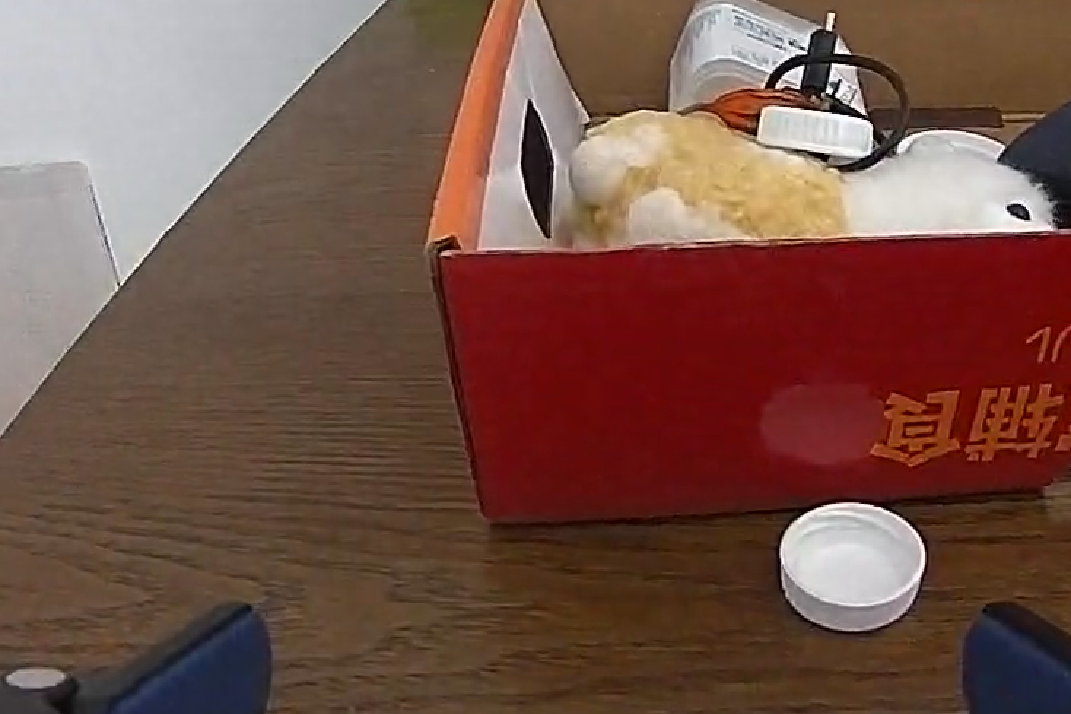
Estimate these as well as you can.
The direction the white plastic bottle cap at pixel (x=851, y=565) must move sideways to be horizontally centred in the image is left.
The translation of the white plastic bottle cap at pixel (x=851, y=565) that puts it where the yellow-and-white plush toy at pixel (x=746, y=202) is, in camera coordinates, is 2 cm to the left, 8 cm up and 3 cm forward.
